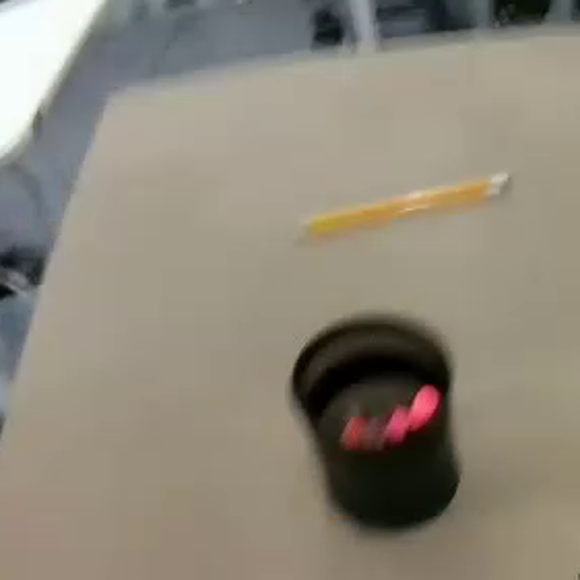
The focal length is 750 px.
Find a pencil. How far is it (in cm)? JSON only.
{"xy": [405, 205], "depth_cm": 59.6}
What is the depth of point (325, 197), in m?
0.622
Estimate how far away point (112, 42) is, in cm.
313.3
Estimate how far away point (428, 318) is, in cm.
52.5
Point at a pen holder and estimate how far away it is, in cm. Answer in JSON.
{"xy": [378, 432], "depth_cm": 34.0}
